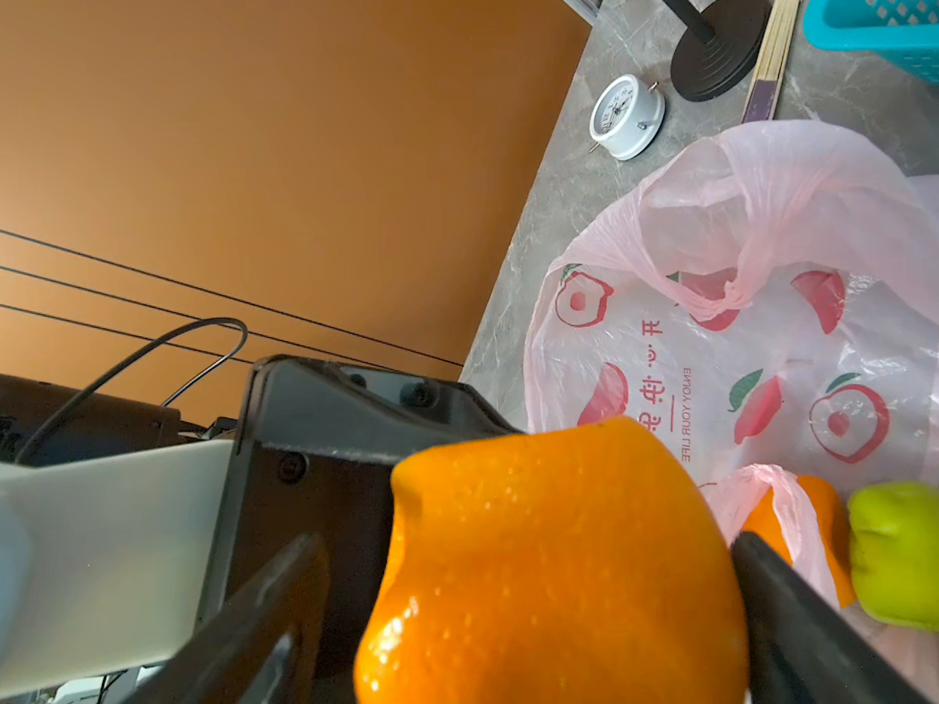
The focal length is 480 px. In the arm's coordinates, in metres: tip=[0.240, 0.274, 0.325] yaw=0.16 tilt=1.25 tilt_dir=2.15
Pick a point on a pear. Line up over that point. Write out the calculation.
Pear: at (927, 564)
Where the gripper would land: (926, 588)
Gap right in the image ≈ 0.004 m
Gap up in the image ≈ 0.010 m
Image right, in the arm's axes = (cos(yaw), sin(yaw)) = (cos(0.16), sin(0.16)) = (0.987, 0.159)
Image up, in the arm's axes = (-sin(yaw), cos(yaw)) = (-0.159, 0.987)
Move = gap right × image right + gap up × image up = 0.004 × (0.987, 0.159) + 0.010 × (-0.159, 0.987) = (0.002, 0.011) m
Target = tip + move = (0.240, 0.274) + (0.002, 0.011) = (0.242, 0.285) m
Distance to move = √(0.002² + 0.011²) = 0.011 m
Already lined up (within 0.02 m)? 0.011 < 0.02, so yes
